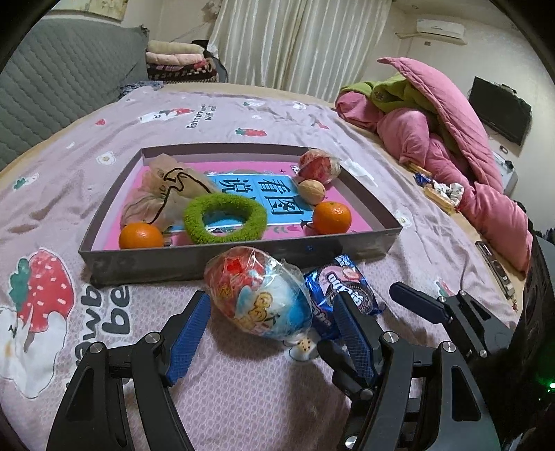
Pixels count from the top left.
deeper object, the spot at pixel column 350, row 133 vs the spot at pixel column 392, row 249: the spot at pixel column 350, row 133
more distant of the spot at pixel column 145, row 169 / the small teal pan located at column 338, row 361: small teal pan not visible
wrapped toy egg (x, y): column 258, row 293
